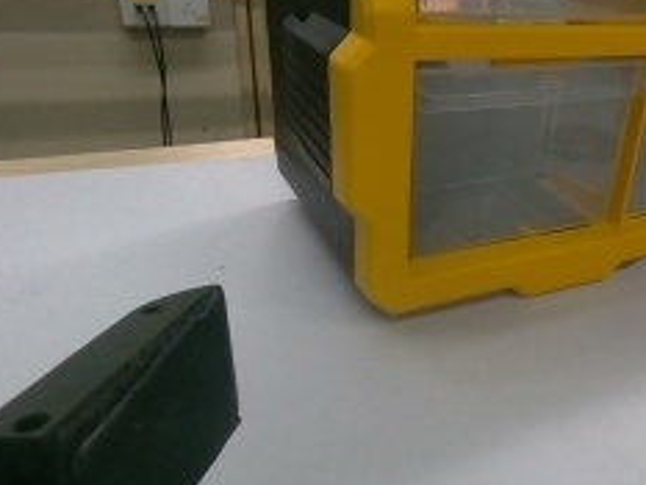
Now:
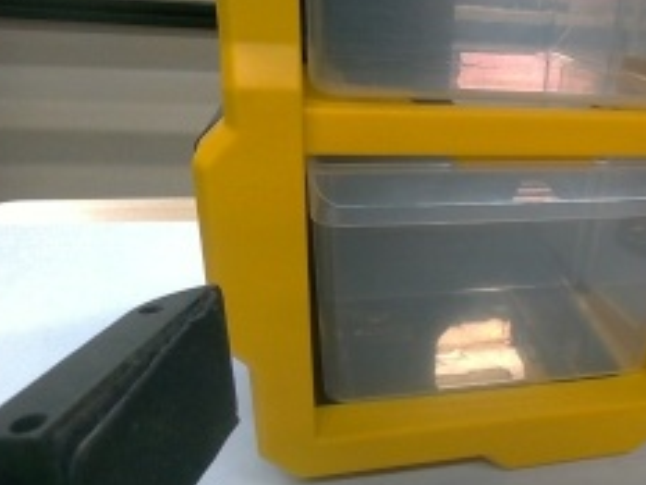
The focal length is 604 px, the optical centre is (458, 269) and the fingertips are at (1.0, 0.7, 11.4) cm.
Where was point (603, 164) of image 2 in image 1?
[585, 64]
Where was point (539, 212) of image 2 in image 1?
[549, 97]
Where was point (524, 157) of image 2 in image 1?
[539, 60]
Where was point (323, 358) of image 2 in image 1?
[414, 218]
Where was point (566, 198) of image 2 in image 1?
[565, 86]
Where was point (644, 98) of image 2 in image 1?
[607, 15]
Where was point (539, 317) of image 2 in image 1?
[521, 195]
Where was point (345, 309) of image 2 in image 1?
[421, 184]
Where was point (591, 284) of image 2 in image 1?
[550, 171]
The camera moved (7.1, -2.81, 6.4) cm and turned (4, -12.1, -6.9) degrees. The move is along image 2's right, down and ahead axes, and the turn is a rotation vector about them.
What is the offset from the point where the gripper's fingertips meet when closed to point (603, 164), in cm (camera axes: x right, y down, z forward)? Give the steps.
In image 1: (585, 64)
Lens distortion: small
Without the rotation = (585, 64) rotated by (-4, 12.1, 6.9) degrees = (745, 122)
Shift in x = 745 - 603 = 142 px
Pixels from centre = 745 - 458 = 287 px
Depth = (focal length * move right - pixels from centre * move ahead) / shift = (604 * 7.1 - 287 * 6.4) / 142 = (4288.4 - 1836.8) / 142 = 2451.6 / 142 = 17.3 cm
Right of the camera = (x - centre x) * depth / focal length = (603 - 458) * 17.3 / 604 = 4.2 cm
Down from the camera = (y - centre y) * depth / focal length = (164 - 269) * 17.3 / 604 = -3.0 cm
Offset = (right, down, depth) - fingertips = (4.2, -3.0, 17.3) - (1.0, 0.7, 11.4) = (3.2, -3.7, 5.9) cm
Would closing now pinch that exact spot? no
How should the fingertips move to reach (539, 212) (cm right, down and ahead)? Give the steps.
In image 1: (549, 97)
Lens distortion: small
Without the rotation = (549, 97) rotated by (-4, 12.1, 6.9) degrees = (702, 153)
Shift in x = 702 - 539 = 163 px
Pixels from centre = 702 - 458 = 244 px
Depth = (focal length * move right - pixels from centre * move ahead) / shift = (604 * 7.1 - 244 * 6.4) / 163 = (4288.4 - 1561.6) / 163 = 2726.8 / 163 = 16.7 cm
Right of the camera = (x - centre x) * depth / focal length = (539 - 458) * 16.7 / 604 = 2.2 cm
Down from the camera = (y - centre y) * depth / focal length = (212 - 269) * 16.7 / 604 = -1.6 cm
Offset = (right, down, depth) - fingertips = (2.2, -1.6, 16.7) - (1.0, 0.7, 11.4) = (1.2, -2.3, 5.3) cm
Would closing now pinch that exact spot? no
